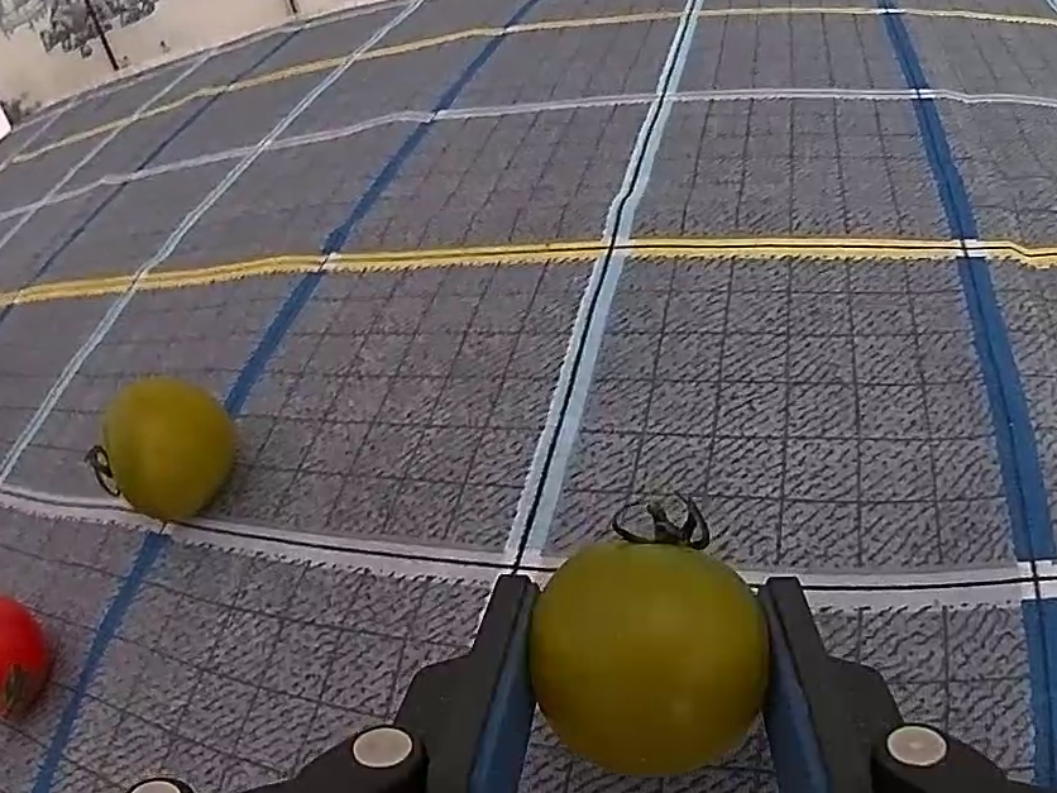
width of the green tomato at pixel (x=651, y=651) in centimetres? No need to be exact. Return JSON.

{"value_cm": 3}

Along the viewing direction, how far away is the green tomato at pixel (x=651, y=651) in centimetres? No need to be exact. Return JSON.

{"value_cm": 9}

